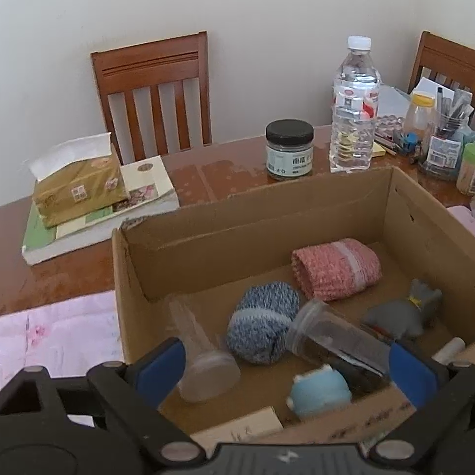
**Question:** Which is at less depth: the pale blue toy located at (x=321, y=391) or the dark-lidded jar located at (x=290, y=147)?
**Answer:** The pale blue toy

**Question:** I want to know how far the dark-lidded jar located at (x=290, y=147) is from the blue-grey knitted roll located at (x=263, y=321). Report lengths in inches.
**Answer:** Approx. 11.5in

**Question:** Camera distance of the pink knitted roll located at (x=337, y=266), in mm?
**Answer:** Approx. 363mm

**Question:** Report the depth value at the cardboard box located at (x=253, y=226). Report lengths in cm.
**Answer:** Approx. 36.0cm

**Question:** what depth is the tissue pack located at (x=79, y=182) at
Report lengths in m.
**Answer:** Approx. 0.418m

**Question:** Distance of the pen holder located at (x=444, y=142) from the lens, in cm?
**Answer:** Approx. 52.2cm

